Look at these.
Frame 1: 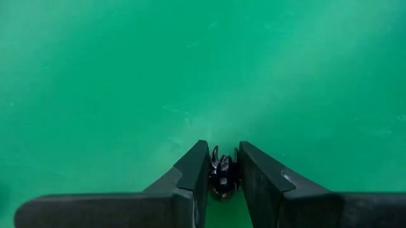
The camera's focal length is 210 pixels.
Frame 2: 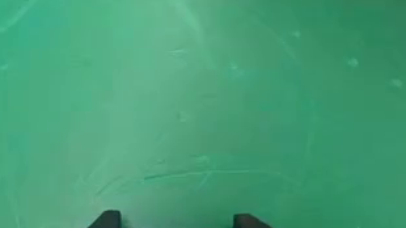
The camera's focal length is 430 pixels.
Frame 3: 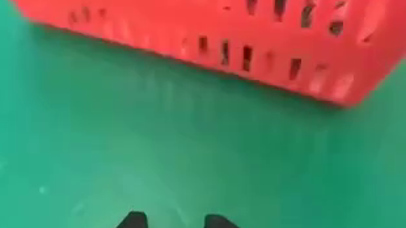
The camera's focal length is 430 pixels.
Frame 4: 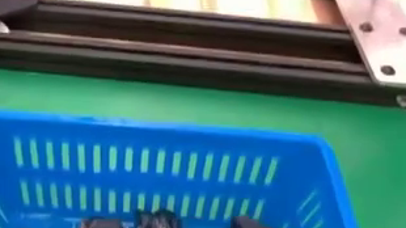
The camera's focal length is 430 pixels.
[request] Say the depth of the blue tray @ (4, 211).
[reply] Around 7.4 inches.
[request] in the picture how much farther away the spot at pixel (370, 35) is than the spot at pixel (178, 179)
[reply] The spot at pixel (370, 35) sits 5.3 inches further back.
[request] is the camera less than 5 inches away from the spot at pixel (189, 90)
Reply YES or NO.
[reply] NO
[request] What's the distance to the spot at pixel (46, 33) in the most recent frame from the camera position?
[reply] About 12.0 inches from the camera.
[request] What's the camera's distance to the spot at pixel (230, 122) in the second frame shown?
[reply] I'd say 4.6 inches.
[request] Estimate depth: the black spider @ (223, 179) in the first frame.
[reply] Roughly 3.9 inches.
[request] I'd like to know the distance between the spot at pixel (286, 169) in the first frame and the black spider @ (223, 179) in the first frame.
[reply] Best guess: 1.4 inches.
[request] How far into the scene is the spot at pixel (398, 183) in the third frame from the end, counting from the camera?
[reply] It's about 4.5 inches away.
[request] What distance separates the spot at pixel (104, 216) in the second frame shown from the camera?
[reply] It's 3.9 inches away.
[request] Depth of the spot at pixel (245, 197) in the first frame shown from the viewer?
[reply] 3.7 inches, roughly.
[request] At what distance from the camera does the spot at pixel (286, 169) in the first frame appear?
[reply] Roughly 2.9 inches.
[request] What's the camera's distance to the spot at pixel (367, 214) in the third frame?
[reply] Around 4.8 inches.
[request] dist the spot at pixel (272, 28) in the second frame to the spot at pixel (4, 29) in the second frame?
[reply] It's about 3.0 inches.
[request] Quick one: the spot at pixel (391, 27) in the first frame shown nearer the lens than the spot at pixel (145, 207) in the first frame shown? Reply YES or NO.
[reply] NO
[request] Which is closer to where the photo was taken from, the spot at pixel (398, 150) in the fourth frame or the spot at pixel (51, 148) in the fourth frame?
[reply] Should be the spot at pixel (51, 148) in the fourth frame.
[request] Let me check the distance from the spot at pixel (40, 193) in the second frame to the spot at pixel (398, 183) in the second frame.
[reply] Roughly 3.6 inches in a straight line.
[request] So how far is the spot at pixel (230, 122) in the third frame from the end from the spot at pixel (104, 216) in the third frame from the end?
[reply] About 1.6 inches apart.
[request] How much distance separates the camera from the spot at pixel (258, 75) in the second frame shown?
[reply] That's 4.7 inches.
